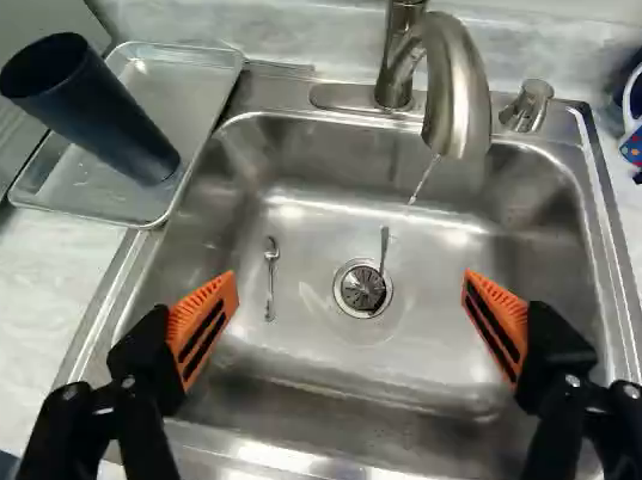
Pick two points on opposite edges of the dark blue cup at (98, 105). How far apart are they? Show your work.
True span ~ 8.1 cm
Endpoints: (73, 143), (117, 79)
Span in the image = sqrt((117 - 73)**2 + (143 - 79)**2) = 78 px
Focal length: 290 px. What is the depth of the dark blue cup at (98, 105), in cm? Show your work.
Distance from the camera = focal length * true span / span in the image = 290 * 8.1 / 78 = 30.1 cm
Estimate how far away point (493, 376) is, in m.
0.468
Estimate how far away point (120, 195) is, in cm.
38.8
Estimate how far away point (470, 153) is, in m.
0.204
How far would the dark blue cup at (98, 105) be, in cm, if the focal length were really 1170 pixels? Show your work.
Distance from the camera = focal length * true span / span in the image = 1170 * 8.1 / 78 = 121.5 cm
